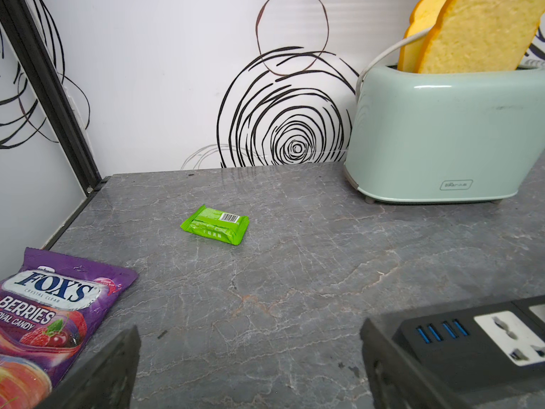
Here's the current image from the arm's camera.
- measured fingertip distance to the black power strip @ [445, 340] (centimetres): 17
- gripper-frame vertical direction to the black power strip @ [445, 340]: down
